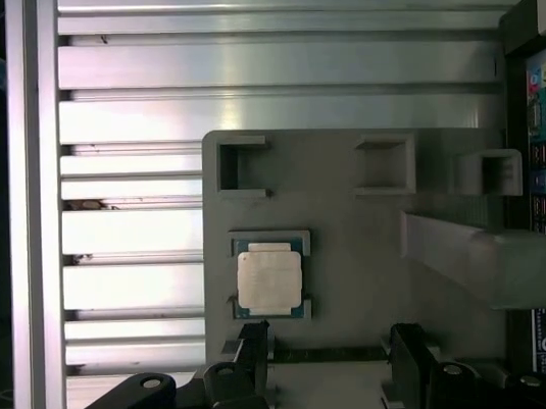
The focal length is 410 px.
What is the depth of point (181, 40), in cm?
29.0
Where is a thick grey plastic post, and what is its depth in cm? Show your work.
Location: (505, 268)
Edge pixels: (472, 295), (482, 229)
Apparent span = sqrt((482 - 472)^2 + (295 - 229)^2) = 67 px
Physical span: about 2.7 cm
Distance from the camera = focal length * physical span / apparent span = 410 * 2.7 / 67 = 16.5 cm
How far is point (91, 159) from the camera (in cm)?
28.8
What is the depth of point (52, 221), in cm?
28.6
